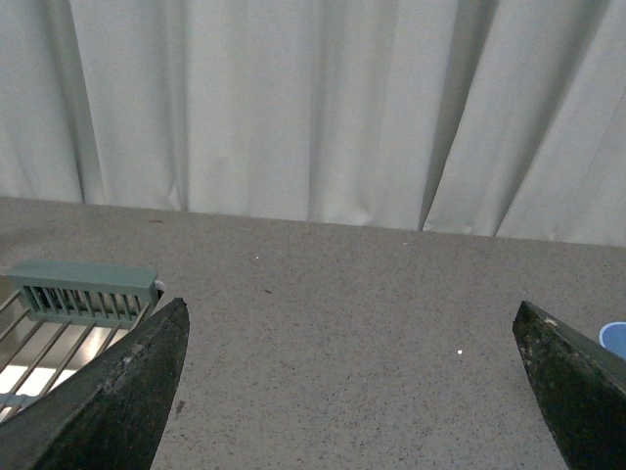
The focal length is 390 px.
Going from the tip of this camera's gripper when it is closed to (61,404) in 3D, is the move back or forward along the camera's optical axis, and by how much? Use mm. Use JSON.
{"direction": "back", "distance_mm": 39}

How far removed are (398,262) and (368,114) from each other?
221mm

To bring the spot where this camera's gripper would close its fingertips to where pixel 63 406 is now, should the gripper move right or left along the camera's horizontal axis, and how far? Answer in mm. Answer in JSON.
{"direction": "left", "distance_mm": 51}

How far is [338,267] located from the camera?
56.2 cm

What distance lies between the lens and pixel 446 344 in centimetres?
45.6

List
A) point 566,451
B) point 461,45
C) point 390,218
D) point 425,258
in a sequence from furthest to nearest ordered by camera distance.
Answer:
1. point 390,218
2. point 425,258
3. point 461,45
4. point 566,451

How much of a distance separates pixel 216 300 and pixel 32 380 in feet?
0.703

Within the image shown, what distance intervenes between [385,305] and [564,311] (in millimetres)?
244

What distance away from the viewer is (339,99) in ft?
1.835

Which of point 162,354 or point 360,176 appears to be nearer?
point 162,354

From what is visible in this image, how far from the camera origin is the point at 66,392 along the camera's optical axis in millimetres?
66

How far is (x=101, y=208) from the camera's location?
663 mm

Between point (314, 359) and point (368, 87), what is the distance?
0.370 meters

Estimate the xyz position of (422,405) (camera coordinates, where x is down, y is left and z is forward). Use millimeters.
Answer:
(164, -109, 387)

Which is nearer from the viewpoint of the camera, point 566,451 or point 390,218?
point 566,451

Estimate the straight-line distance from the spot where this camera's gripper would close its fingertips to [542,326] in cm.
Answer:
4.4

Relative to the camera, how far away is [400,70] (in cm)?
51.6

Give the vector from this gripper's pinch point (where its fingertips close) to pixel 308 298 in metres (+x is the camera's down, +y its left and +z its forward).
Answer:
(0.055, 0.015, 0.403)

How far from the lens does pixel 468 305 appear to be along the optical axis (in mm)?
514

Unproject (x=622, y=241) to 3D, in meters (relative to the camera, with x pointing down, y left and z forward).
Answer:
(0.000, -0.528, 0.657)

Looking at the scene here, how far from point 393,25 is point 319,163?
215mm

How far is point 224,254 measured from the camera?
1.880 feet

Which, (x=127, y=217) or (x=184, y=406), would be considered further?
(x=127, y=217)

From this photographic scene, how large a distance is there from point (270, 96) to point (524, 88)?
1.155 feet

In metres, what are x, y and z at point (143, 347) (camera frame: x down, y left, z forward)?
(0.021, 0.034, 0.077)

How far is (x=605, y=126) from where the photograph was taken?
539 mm

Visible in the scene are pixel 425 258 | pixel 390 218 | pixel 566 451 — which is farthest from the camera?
pixel 390 218
